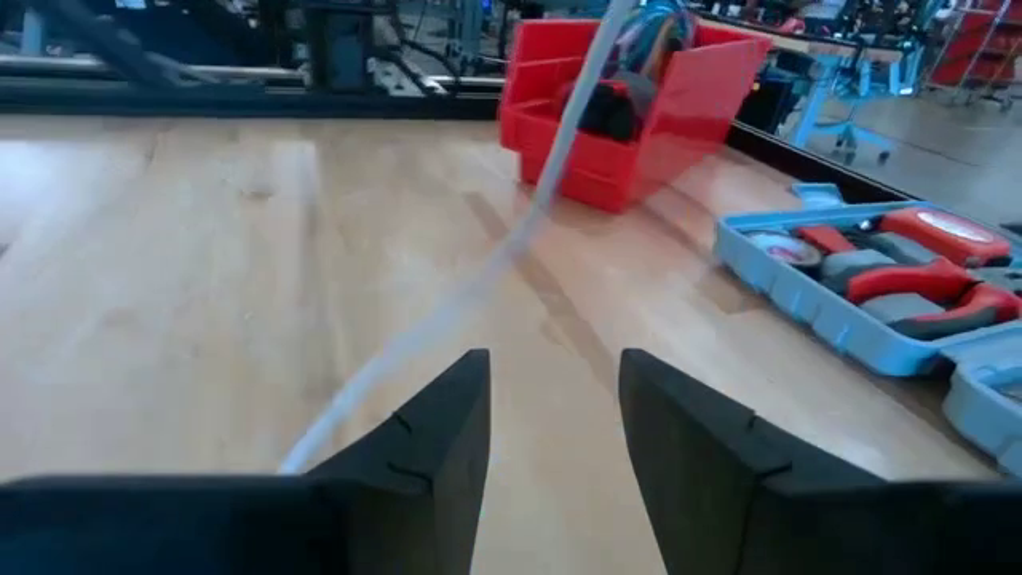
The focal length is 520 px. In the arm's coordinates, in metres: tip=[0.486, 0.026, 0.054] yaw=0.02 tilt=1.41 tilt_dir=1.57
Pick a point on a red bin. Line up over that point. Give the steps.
Red bin: at (615, 170)
Going straight down, the gripper lands at: (530, 546)
Offset right in the image ≈ 0.054 m
Offset up in the image ≈ 0.214 m
Image right, in the arm's axes = (cos(yaw), sin(yaw)) = (cos(0.02), sin(0.02)) = (1.000, 0.020)
Image up, in the arm's axes = (-sin(yaw), cos(yaw)) = (-0.020, 1.000)
Move = offset right × image right + offset up × image up = 0.054 × (1.000, 0.020) + 0.214 × (-0.020, 1.000) = (0.050, 0.215) m
Target = tip + move = (0.486, 0.026) + (0.050, 0.215) = (0.536, 0.241) m
Length of the move = √(0.050² + 0.215²) = 0.221 m
Lined up to begin with (within 0.02 m)? 0.221 ≥ 0.02, so no
